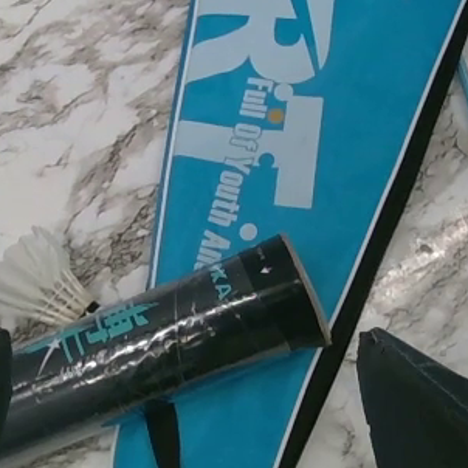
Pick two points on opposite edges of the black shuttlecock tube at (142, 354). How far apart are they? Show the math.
Physical size ≈ 5.5 cm
Edges: (122, 303), (159, 395)
Size in the image = sqrt((159 - 122)^2 + (395 - 303)^2) = 99 px
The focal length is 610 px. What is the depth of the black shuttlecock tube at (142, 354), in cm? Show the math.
Depth = focal length * physical size / size in the image = 610 * 5.5 / 99 = 33.9 cm
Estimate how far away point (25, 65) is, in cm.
48.2
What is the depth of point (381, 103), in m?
0.41
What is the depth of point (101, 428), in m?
0.35
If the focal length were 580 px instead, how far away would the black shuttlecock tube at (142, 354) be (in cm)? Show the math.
Depth = focal length * physical size / size in the image = 580 * 5.5 / 99 = 32.2 cm
